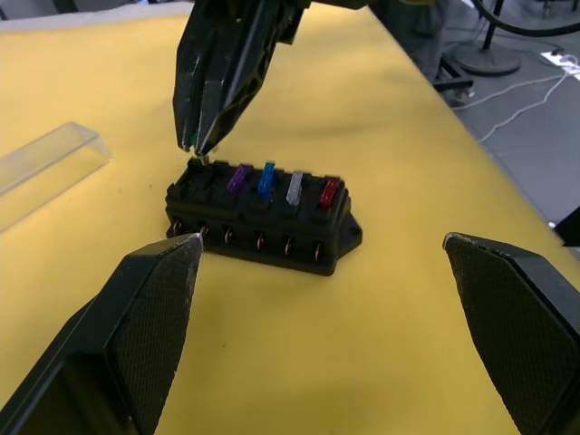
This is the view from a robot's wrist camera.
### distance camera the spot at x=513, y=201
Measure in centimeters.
20.5

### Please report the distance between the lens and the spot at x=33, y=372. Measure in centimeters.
5.4

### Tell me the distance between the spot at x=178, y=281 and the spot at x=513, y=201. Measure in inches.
7.8

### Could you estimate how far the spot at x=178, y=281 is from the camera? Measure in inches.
3.3

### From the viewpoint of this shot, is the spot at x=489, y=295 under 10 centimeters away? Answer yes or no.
yes

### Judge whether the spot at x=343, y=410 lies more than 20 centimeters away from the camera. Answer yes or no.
no

